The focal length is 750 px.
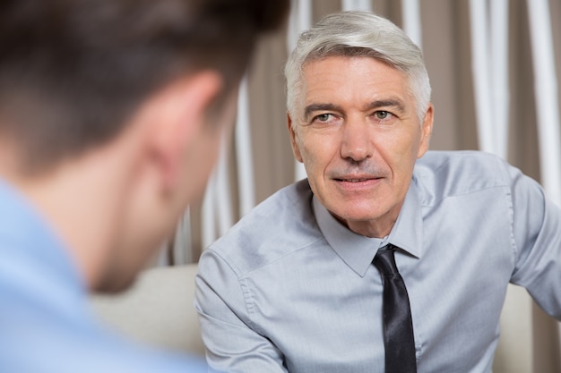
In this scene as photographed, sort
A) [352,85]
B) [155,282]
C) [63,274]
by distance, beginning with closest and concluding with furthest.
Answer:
[63,274], [352,85], [155,282]

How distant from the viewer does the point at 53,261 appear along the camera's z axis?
0.46m

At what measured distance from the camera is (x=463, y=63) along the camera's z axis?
2275 millimetres

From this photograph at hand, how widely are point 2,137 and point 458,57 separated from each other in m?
1.97

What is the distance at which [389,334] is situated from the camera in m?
1.47

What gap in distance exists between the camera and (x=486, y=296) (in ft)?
5.24

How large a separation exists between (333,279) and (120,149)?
1047mm

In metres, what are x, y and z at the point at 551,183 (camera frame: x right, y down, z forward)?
(0.80, -0.01, 2.21)

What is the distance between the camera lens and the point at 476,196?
1.64 metres

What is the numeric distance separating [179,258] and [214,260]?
3.56 feet

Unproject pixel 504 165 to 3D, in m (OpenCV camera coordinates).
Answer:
(0.50, -0.05, 1.67)

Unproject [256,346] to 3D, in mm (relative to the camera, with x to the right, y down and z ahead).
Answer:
(-46, 313, 1458)

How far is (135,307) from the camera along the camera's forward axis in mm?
2113

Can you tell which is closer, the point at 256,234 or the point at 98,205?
the point at 98,205

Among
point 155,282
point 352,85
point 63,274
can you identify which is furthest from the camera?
point 155,282

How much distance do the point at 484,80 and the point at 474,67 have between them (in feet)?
0.16

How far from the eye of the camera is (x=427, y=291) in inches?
60.7

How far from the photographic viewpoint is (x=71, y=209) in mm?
493

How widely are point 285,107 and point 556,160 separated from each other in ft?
2.82

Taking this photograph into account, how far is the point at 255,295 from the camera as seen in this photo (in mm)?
1495

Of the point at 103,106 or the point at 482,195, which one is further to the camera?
the point at 482,195

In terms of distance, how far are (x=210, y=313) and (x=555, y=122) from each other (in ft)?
4.09

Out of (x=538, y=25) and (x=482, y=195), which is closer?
(x=482, y=195)
